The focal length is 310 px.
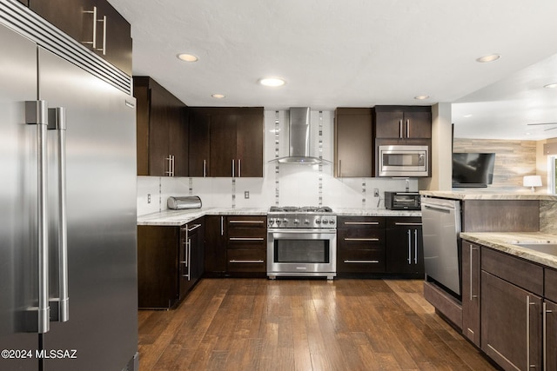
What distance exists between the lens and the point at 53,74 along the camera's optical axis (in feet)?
3.79

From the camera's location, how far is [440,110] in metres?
4.08

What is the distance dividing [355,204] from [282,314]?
2.27 metres

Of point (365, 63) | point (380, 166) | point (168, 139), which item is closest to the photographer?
point (365, 63)

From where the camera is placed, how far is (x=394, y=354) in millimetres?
2264

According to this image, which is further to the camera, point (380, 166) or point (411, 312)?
point (380, 166)

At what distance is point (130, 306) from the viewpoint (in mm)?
1815

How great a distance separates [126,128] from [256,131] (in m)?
2.75

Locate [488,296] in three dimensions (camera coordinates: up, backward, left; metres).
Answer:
(-0.74, -2.08, -1.39)

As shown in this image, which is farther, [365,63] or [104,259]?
[365,63]

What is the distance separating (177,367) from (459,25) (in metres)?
2.92

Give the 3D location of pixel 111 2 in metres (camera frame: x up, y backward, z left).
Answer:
(1.05, -1.80, 0.95)

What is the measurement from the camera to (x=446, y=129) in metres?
4.08

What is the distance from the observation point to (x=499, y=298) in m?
1.97

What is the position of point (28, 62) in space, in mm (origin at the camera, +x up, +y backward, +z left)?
(406, -1031, 821)

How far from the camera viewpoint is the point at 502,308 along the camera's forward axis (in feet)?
6.34

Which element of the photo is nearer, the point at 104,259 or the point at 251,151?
the point at 104,259

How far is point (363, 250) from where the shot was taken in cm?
407

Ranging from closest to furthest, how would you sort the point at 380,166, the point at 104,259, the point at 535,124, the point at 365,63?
the point at 104,259 < the point at 365,63 < the point at 380,166 < the point at 535,124

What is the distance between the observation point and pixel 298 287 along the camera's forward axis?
3773 millimetres

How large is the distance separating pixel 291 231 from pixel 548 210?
8.40 feet

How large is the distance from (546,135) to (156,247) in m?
8.60

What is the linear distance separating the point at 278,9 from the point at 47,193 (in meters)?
1.57
